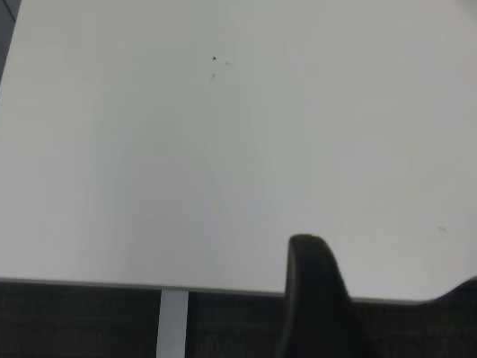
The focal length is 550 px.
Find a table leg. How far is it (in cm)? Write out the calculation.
Pixel: (172, 326)
Edges: (158, 323), (186, 325)
Span in the image = sqrt((186 - 158)^2 + (325 - 323)^2) = 28 px
Actual span ≈ 6.5 cm
Distance = focal length * actual span / span in the image = 550 * 6.5 / 28 = 127.7 cm
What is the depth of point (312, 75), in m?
0.553
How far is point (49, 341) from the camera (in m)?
1.308
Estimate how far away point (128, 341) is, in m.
1.297
